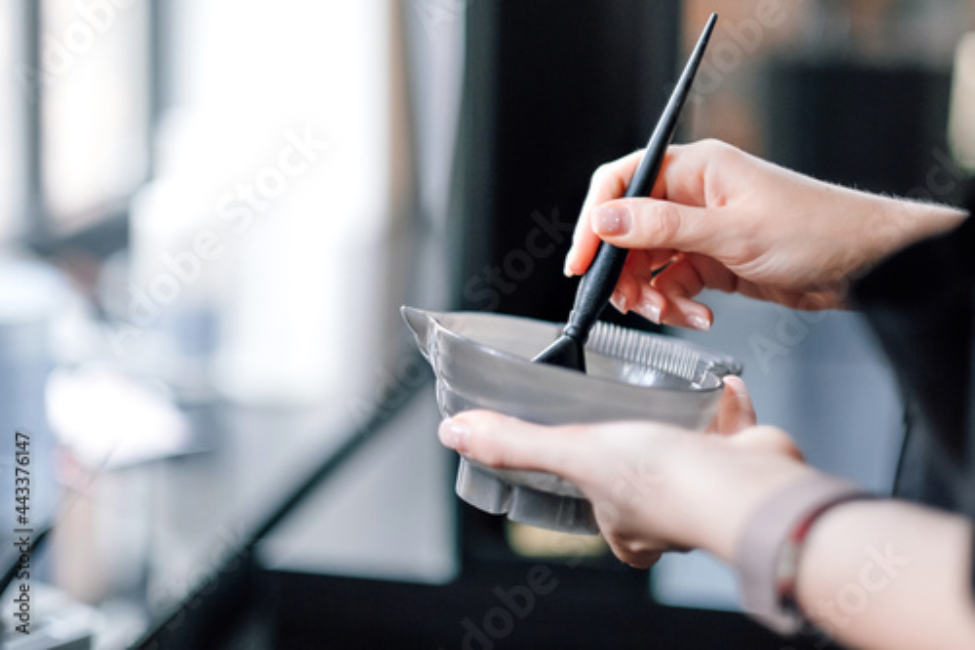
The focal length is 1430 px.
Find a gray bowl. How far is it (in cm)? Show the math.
Pixel: (558, 397)
Endpoints: (437, 397), (718, 401)
Size in the image = sqrt((718 - 437)^2 + (401 - 397)^2) = 281 px
Physical size: about 12.4 cm
Depth = focal length * physical size / size in the image = 1430 * 12.4 / 281 = 63.1 cm
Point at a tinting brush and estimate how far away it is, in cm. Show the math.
Pixel: (611, 252)
Endpoints: (564, 365), (716, 14)
Size in the image = sqrt((716 - 564)^2 + (365 - 14)^2) = 382 px
Physical size: about 18.8 cm
Depth = focal length * physical size / size in the image = 1430 * 18.8 / 382 = 70.4 cm
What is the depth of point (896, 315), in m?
0.58
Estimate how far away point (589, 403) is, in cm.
60.8
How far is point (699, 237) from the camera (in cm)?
75.9
